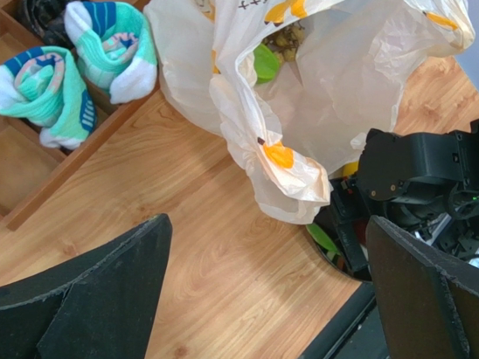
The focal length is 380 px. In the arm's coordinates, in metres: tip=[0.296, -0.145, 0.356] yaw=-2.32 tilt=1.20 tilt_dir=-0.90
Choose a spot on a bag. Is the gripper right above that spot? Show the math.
Bag: at (382, 17)
Where the gripper would land: (165, 269)
Error right in the picture ~ 0.201 m
Error up in the picture ~ 0.286 m
Picture right, in the arm's axes = (cos(yaw), sin(yaw)) = (cos(-2.32), sin(-2.32)) = (-0.681, -0.732)
Picture up, in the arm's axes = (-sin(yaw), cos(yaw)) = (0.732, -0.681)
Move = error right * picture right + error up * picture up = 0.201 * (-0.681, -0.732) + 0.286 * (0.732, -0.681) = (0.072, -0.342) m
Goal = tip + move = (0.296, -0.145) + (0.072, -0.342) = (0.368, -0.487) m
Distance to move = sqrt(0.072**2 + (-0.342)**2) = 0.349 m
Lined up (within 0.02 m)? 0.349 >= 0.02, so no
